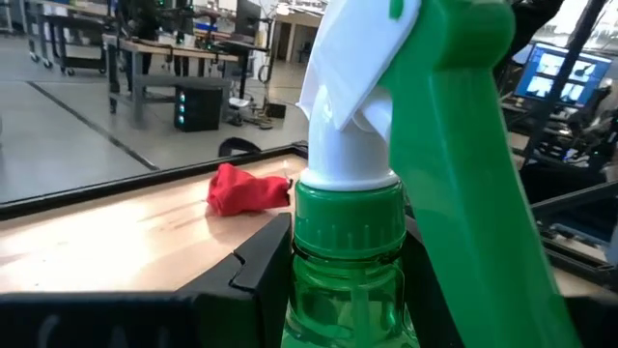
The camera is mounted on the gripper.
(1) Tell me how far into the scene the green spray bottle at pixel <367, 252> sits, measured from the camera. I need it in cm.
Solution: 7.7 centimetres
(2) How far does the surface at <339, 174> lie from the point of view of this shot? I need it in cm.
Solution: 7.8 centimetres
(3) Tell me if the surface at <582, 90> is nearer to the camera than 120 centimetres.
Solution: no
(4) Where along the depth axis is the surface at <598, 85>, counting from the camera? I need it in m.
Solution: 2.694 metres
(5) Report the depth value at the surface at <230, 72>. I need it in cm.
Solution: 474.9 centimetres
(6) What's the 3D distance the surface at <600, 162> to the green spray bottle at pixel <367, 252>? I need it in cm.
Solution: 203.2 centimetres
